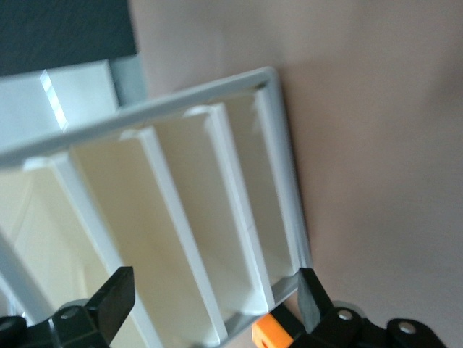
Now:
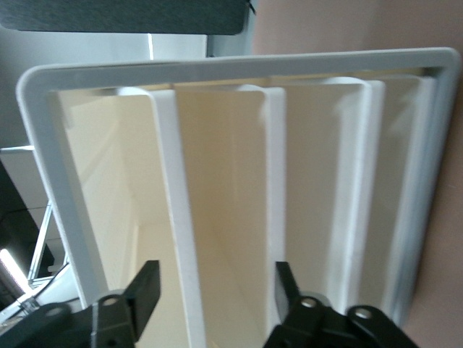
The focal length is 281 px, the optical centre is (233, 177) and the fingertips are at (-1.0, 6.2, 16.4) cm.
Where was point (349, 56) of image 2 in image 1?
[192, 94]
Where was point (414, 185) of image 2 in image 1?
[279, 164]
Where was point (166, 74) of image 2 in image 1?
[55, 143]
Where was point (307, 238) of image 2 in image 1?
[220, 227]
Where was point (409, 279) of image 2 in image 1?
[302, 233]
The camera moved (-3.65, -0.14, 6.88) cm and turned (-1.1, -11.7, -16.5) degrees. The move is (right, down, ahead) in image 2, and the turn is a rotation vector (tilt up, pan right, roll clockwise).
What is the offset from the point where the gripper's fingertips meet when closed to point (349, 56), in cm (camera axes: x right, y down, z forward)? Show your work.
Match in image 1: (192, 94)
Lens distortion: small
Corrected for the turn = (192, 94) rotated by (1.1, 11.7, 16.5) degrees = (275, 88)
Parallax in x = 275 - 349 = -74 px
Pixels from centre = 275 - 233 = 42 px
Depth = (focal length * move right - pixels from centre * move ahead) / parallax = (281 * (-3.65) - 42 * 6.88) / (-74) = (-1025.65 - 288.96) / (-74) = -1314.61 / (-74) = 17.8 cm
Right of the camera = (x - centre x) * depth / focal length = (349 - 233) * 17.8 / 281 = 7.3 cm
Down from the camera = (y - centre y) * depth / focal length = (56 - 177) * 17.8 / 281 = -7.7 cm
Offset = (right, down, depth) - fingertips = (7.3, -7.7, 17.8) - (-1.0, 6.2, 16.4) = (8.3, -13.9, 1.4) cm
Would the fingertips close on that exact spot? no
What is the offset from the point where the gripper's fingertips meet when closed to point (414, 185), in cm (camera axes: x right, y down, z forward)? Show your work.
Match in image 1: (279, 164)
Lens distortion: small
Corrected for the turn = (279, 164) rotated by (1.1, 11.7, 16.5) degrees = (343, 181)
Parallax in x = 343 - 414 = -71 px
Pixels from centre = 343 - 233 = 110 px
Depth = (focal length * move right - pixels from centre * move ahead) / parallax = (281 * (-3.65) - 110 * 6.88) / (-71) = (-1025.65 - 756.8) / (-71) = -1782.45 / (-71) = 25.1 cm
Right of the camera = (x - centre x) * depth / focal length = (414 - 233) * 25.1 / 281 = 16.2 cm
Down from the camera = (y - centre y) * depth / focal length = (185 - 177) * 25.1 / 281 = 0.7 cm
Offset = (right, down, depth) - fingertips = (16.2, 0.7, 25.1) - (-1.0, 6.2, 16.4) = (17.2, -5.5, 8.7) cm
Would the fingertips close on that exact spot? no
